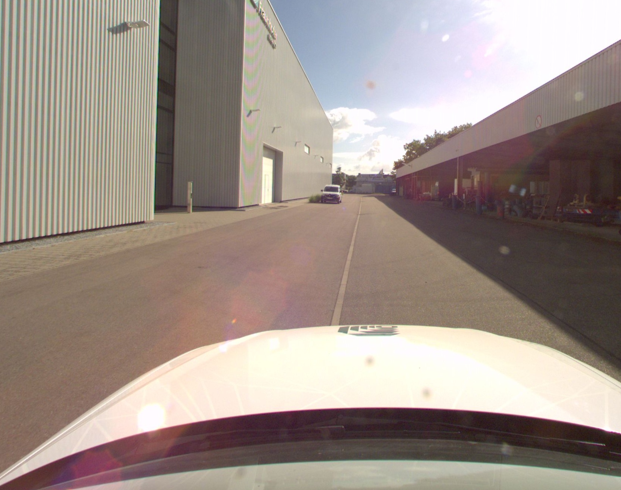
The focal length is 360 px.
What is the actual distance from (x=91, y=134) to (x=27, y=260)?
13.8 feet

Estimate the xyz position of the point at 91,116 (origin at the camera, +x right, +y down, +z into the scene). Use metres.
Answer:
(-5.57, -3.32, 9.92)

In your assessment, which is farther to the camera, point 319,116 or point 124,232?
point 319,116

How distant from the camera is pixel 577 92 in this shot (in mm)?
10544

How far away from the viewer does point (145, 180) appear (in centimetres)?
1255

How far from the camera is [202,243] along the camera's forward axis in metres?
9.63

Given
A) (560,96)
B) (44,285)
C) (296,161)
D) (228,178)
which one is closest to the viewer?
(44,285)

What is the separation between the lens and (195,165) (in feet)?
70.5

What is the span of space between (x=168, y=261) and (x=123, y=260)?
0.78m

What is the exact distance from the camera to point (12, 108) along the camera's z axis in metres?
7.92

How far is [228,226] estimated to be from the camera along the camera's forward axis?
1351 centimetres

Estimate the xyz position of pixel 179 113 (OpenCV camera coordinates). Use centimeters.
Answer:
(-738, -748, 2122)

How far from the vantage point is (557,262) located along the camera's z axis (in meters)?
6.79

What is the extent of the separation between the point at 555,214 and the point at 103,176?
15.5 metres

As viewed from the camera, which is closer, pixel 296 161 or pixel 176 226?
pixel 176 226

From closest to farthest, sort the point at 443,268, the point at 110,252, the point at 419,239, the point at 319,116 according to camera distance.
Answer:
the point at 443,268 → the point at 110,252 → the point at 419,239 → the point at 319,116

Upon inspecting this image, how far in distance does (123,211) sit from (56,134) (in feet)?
10.2

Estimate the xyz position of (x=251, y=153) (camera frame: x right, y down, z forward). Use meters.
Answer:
(-3.56, -5.73, 23.07)

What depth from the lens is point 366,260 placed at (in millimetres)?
7851

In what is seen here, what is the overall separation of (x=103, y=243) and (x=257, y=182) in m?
16.0

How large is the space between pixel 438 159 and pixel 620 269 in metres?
29.3

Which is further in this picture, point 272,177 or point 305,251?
point 272,177

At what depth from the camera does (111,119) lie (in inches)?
419
